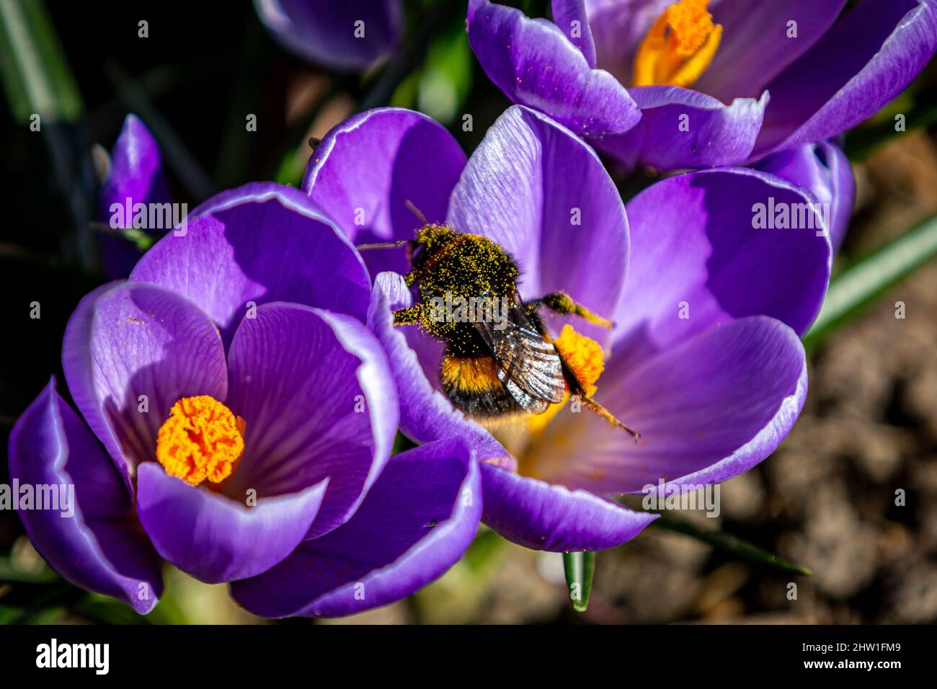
depth of the purple crocus flower at (587, 249)
(in centimetres) A rough figure will do. Just the number.
Answer: 15
How wide does the purple crocus flower at (587, 249) measure (centimetres)? A rough figure will do. Just the number.
Answer: 6
Work out how far the pollen-covered bee at (487, 325) is from the purple crocus flower at (587, 249). (in centimetres) A rough figure will do. Just the number.
Answer: 2
